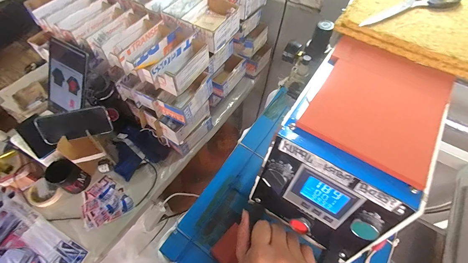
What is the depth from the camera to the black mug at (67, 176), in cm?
74.1
